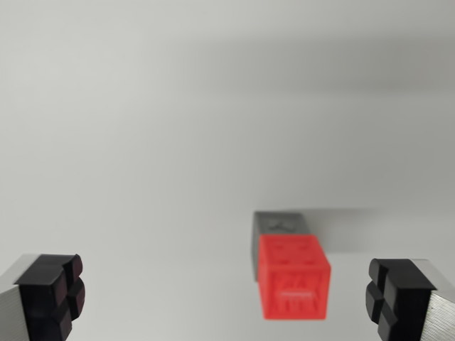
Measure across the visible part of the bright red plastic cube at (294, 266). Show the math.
Actual span ≈ 7.6 cm
Opposite edges: (294, 234), (294, 319)
Span in the image = 319 - 234 = 85 px
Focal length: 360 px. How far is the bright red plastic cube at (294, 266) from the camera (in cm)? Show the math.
Depth = focal length * actual span / span in the image = 360 * 7.6 / 85 = 32.2 cm
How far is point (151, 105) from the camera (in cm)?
36.1
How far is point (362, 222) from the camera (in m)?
0.411
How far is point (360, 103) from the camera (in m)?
0.365
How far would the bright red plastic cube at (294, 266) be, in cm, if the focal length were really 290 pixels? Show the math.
Depth = focal length * actual span / span in the image = 290 * 7.6 / 85 = 25.9 cm
